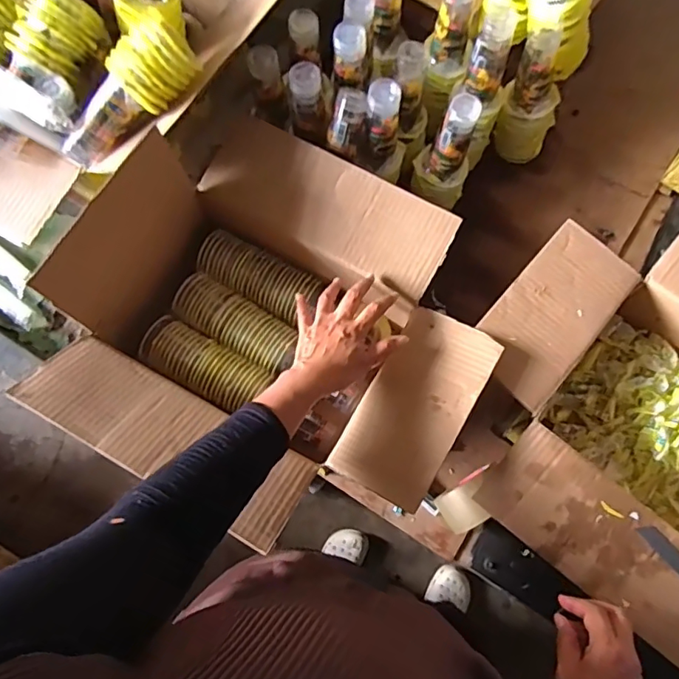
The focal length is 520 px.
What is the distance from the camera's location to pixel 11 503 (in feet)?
4.448

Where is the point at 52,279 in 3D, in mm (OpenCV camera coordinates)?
(-297, -59, 544)

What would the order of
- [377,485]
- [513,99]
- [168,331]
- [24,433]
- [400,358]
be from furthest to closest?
[24,433], [513,99], [168,331], [400,358], [377,485]

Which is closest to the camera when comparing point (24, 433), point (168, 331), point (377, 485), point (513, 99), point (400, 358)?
point (377, 485)

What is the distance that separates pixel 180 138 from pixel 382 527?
101.6 cm

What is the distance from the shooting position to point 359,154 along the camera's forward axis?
72.3 cm

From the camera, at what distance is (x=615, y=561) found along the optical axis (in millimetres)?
563

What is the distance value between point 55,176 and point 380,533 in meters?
1.071

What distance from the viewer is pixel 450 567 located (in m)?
1.251

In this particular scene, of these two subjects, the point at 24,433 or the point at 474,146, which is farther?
the point at 24,433

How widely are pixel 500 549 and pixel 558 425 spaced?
18.9 centimetres

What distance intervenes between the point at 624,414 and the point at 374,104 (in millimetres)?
520

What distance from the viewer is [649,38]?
926 mm

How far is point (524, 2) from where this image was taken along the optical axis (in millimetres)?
710

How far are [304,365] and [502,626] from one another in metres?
1.055

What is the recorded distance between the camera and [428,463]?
558mm

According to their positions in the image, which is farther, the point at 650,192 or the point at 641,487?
the point at 650,192

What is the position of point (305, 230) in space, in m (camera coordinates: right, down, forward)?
(-0.042, -0.137, 0.679)

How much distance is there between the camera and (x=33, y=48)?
0.629 m

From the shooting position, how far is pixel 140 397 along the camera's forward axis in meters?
0.592

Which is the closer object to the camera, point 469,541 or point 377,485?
point 377,485

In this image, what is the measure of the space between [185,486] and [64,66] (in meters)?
0.540

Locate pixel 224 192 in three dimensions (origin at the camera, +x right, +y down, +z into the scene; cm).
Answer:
(-15.2, -19.1, 70.5)
